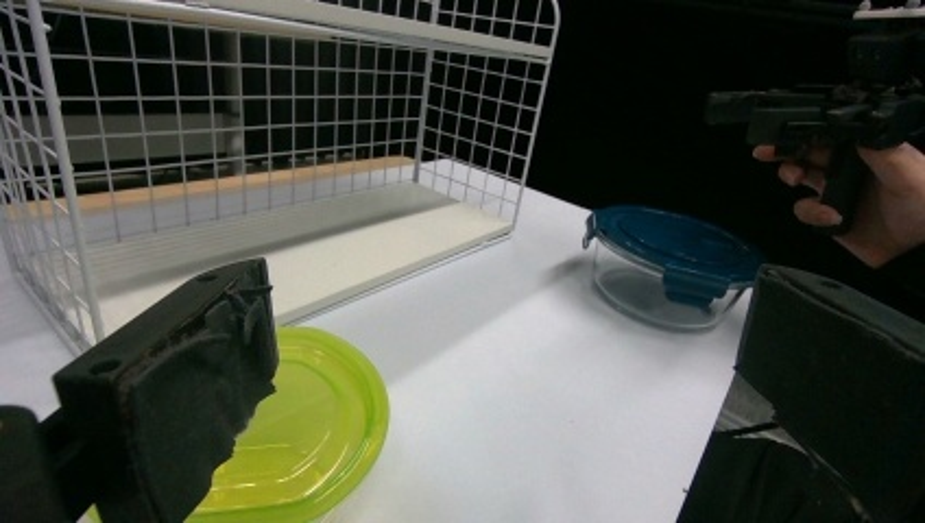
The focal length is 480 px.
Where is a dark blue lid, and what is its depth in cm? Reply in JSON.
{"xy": [707, 262], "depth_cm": 38.6}
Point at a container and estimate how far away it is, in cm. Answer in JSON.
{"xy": [675, 269], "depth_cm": 37.0}
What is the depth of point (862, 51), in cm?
34.3
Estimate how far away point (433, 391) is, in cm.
29.3
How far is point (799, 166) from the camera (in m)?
0.388
